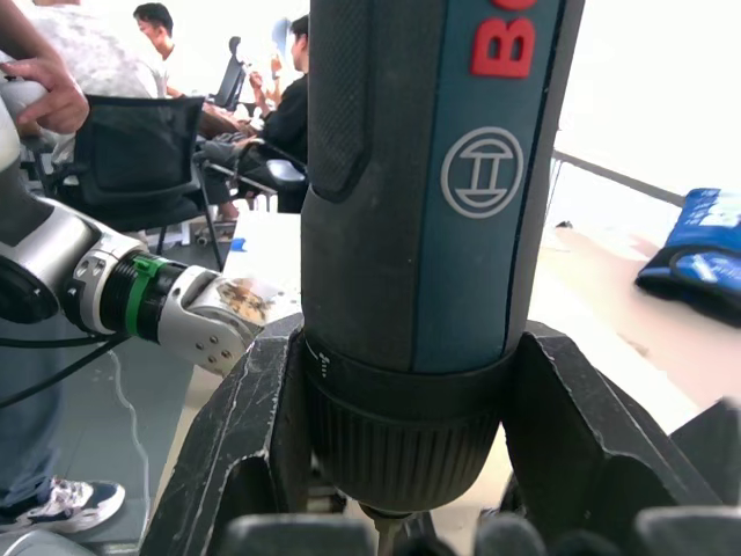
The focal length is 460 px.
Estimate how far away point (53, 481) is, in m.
0.91
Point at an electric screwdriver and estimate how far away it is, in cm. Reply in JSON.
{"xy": [435, 97], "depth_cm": 5.7}
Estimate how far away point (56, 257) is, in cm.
27.7
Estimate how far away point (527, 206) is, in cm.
6.4
